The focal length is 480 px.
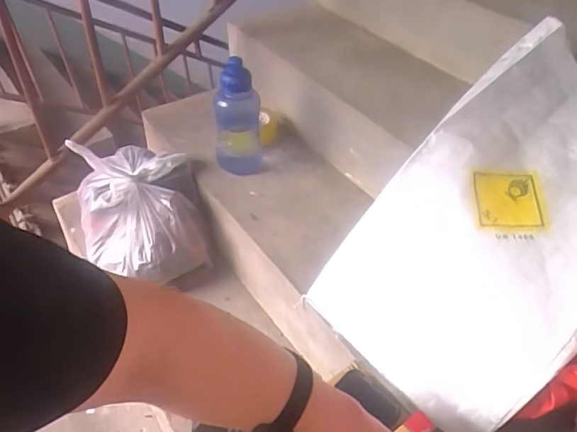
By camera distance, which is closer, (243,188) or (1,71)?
(243,188)

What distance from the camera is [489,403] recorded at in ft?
2.22

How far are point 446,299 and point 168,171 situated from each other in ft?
2.20

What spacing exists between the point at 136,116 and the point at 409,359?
6.554 ft

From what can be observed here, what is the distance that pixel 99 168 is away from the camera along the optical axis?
1011 mm

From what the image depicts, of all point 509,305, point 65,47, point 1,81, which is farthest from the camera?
point 65,47

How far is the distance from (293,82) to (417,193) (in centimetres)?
48.5

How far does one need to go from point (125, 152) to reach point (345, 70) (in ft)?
1.83

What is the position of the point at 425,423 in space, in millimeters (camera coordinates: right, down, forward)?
(160, 242, 563)

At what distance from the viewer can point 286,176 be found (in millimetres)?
1168

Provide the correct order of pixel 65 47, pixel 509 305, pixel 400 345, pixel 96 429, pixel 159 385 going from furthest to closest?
1. pixel 65 47
2. pixel 96 429
3. pixel 400 345
4. pixel 509 305
5. pixel 159 385

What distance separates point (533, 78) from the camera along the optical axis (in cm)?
84.4

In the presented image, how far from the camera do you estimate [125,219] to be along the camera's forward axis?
3.373 ft

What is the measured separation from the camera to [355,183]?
114.4 cm

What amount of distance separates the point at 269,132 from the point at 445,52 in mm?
472

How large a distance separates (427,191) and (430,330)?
22.4cm

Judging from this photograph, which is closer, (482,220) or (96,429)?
(482,220)

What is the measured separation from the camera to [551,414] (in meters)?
0.67

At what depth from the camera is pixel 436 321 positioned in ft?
2.45

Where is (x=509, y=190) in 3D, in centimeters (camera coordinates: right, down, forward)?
(35.0, -4.0, 76.5)

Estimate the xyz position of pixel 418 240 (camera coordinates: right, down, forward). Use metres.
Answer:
(0.211, 0.040, 0.781)

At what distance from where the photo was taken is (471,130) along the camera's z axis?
32.69 inches

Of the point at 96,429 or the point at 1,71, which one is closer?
the point at 96,429
